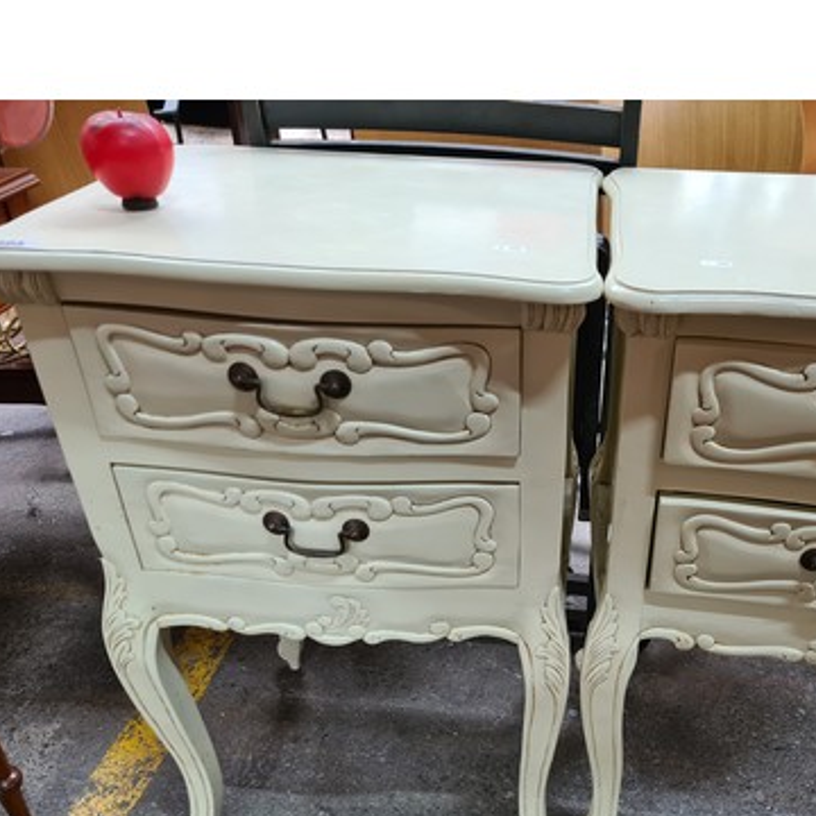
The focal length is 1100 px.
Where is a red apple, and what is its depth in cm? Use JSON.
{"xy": [128, 155], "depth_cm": 84.2}
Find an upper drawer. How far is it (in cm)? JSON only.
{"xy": [302, 384], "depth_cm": 82.3}
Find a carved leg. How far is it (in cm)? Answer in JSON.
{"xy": [164, 708], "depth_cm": 103.1}
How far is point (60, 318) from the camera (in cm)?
82.0
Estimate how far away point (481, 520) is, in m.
0.892
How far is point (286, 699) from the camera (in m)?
1.336
